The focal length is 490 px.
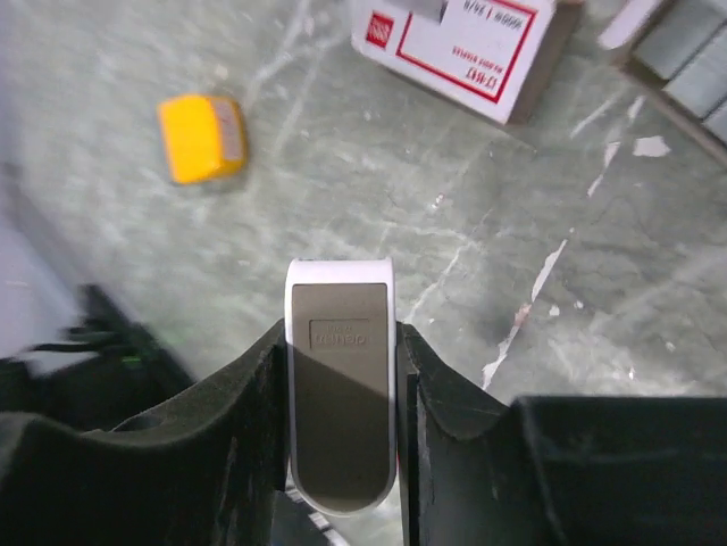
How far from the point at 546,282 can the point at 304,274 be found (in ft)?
0.294

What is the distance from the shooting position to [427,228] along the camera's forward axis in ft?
0.646

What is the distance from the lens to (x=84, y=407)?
0.336 metres

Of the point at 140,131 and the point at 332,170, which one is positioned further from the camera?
the point at 140,131

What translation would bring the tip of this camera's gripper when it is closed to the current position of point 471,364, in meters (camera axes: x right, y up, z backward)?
(0.048, -0.019, -0.049)

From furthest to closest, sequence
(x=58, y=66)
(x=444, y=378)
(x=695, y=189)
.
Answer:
(x=58, y=66) → (x=695, y=189) → (x=444, y=378)

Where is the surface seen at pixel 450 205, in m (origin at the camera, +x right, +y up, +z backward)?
(0.033, 0.026, -0.188)

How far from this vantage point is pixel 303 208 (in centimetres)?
24.1

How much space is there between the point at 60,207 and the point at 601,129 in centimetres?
46.1

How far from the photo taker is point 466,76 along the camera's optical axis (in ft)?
0.508

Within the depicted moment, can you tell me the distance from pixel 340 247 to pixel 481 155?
0.082 metres

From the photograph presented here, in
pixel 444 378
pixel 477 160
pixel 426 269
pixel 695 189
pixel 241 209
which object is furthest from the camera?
pixel 241 209

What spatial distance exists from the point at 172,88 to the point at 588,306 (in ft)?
0.839

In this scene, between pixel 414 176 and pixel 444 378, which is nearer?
pixel 444 378

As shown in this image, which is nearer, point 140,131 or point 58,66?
point 140,131

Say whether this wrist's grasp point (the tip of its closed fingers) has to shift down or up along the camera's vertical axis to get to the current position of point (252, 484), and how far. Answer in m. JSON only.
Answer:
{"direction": "down", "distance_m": 0.022}

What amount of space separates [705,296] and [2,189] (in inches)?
24.55

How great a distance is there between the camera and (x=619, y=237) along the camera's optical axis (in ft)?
0.498

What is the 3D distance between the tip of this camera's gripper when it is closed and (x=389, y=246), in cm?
7.1

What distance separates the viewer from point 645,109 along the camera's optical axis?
0.457 ft

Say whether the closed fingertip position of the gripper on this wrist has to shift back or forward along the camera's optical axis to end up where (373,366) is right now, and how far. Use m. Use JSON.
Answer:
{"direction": "back", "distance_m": 0.025}

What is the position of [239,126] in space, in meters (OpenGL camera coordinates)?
(-0.063, 0.074, -0.251)

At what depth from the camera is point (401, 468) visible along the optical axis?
0.128 metres

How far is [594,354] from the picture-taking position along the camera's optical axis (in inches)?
6.51

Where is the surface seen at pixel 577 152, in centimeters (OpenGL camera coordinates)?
(6.7, 3.8, -15.4)

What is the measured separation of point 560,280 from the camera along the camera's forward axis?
16.7 centimetres

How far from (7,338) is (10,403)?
1.252 feet
